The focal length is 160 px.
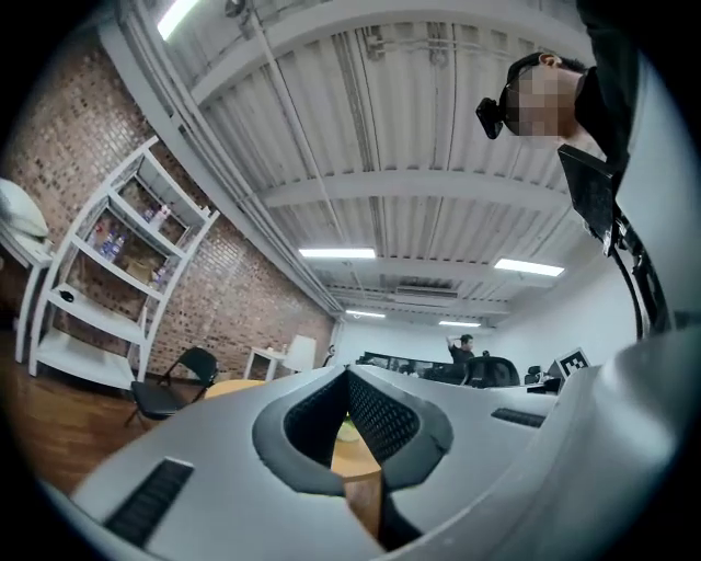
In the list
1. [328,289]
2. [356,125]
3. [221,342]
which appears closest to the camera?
[356,125]

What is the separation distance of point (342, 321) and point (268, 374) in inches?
111.02

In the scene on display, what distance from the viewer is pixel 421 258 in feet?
9.606

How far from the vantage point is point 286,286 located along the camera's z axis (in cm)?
358.9

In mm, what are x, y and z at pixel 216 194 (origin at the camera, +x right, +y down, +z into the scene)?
(-1912, -1184, 1813)

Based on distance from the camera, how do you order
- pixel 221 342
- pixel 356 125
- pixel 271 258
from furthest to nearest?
pixel 271 258, pixel 221 342, pixel 356 125

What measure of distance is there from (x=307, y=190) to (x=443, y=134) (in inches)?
64.86

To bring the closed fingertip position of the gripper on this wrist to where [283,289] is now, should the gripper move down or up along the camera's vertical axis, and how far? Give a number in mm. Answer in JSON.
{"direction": "down", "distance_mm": 215}

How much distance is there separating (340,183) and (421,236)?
1.473 meters

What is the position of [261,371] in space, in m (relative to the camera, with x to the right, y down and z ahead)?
(-1.842, 1.939, 2.877)

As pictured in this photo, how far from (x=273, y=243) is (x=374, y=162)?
214.3 centimetres

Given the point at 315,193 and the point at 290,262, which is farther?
the point at 290,262

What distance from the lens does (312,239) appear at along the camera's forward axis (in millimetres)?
3199

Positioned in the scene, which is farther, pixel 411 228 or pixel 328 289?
pixel 328 289

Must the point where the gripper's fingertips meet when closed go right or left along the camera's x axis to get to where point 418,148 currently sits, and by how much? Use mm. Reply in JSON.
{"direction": "right", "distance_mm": 687}

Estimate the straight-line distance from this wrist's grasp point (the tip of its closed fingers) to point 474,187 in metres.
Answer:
2.010

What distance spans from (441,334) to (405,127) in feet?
15.131

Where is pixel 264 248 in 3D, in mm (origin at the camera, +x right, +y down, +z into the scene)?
(-1623, -555, 2870)

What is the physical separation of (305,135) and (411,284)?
3.502 metres

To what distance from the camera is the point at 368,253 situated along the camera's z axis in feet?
7.224

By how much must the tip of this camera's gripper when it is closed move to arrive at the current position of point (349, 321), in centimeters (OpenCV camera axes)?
(-4.3, 130.7, 489.2)

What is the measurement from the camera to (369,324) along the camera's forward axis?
4.812m

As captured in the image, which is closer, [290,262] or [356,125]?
[356,125]

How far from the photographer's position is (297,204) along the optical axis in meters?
2.452

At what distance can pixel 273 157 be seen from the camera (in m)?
1.759

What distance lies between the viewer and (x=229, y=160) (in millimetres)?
1455

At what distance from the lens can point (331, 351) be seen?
284.3 cm
